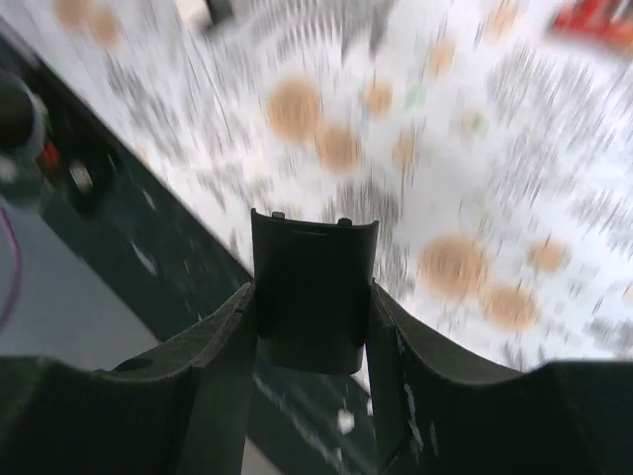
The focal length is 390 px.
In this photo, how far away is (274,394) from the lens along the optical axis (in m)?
0.318

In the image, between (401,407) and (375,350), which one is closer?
(401,407)

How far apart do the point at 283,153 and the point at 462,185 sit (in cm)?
12.0

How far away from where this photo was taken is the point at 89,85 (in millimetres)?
321

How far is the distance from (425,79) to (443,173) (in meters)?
0.057

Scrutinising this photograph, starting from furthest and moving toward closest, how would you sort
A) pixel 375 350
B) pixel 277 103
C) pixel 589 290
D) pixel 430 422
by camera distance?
pixel 277 103, pixel 589 290, pixel 375 350, pixel 430 422

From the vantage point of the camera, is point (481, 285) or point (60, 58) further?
point (60, 58)

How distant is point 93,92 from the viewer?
1.052ft

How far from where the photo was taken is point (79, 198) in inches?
13.72

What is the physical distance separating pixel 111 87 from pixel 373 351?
0.312 metres

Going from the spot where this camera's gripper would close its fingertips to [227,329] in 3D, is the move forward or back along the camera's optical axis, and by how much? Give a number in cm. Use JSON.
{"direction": "back", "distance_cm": 5.2}

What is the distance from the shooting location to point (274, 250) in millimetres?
130

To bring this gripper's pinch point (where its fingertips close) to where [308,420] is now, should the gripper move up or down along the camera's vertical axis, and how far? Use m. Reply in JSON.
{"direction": "down", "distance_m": 0.124}

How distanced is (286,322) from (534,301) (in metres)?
0.171

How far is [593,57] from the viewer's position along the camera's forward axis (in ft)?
0.652

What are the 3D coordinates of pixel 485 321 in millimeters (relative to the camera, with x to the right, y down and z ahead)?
(107, 50, 246)

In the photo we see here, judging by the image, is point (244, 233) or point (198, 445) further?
point (244, 233)

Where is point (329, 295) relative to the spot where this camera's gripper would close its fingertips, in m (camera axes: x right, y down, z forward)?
(0.006, -0.001, -0.016)

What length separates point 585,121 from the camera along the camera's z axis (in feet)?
0.674

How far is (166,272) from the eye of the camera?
333 millimetres

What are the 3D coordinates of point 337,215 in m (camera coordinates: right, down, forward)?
(0.014, -0.018, 0.266)

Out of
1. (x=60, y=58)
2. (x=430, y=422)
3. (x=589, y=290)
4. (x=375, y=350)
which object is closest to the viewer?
(x=430, y=422)

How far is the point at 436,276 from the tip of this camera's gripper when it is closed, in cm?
12.9

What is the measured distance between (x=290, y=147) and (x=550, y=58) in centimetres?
16.0

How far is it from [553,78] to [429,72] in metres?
0.065

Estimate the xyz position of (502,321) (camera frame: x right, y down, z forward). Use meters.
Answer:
(0.116, 0.050, 0.242)

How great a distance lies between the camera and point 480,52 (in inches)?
8.52
